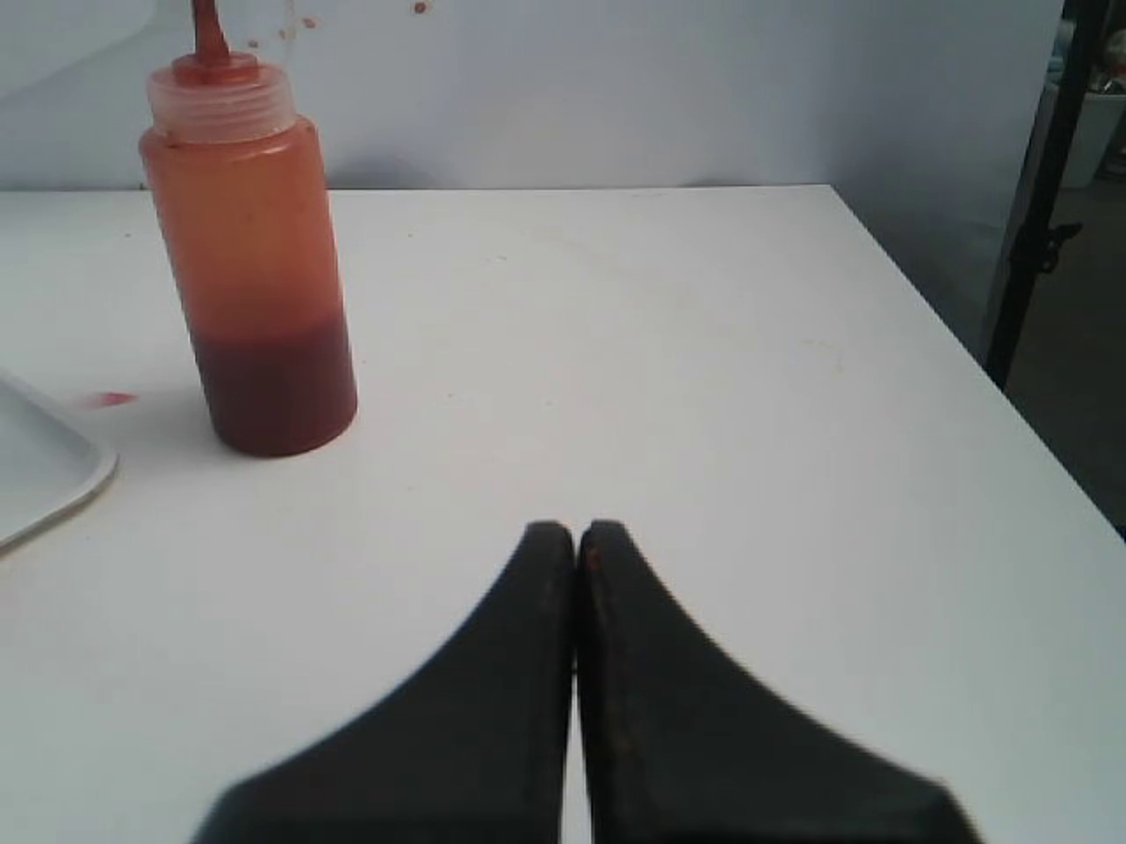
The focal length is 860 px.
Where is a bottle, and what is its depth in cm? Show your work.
Location: (257, 264)
Endpoints: (165, 248), (328, 205)
Span in pixels = √((328 - 165)² + (248 - 205)²) = 169 px
Actual span ≈ 6.9 cm
Distance = focal length · actual span / span in pixels = 860 · 6.9 / 169 = 35.1 cm
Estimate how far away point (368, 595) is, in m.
0.341
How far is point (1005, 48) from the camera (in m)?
0.656
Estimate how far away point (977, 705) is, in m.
0.301
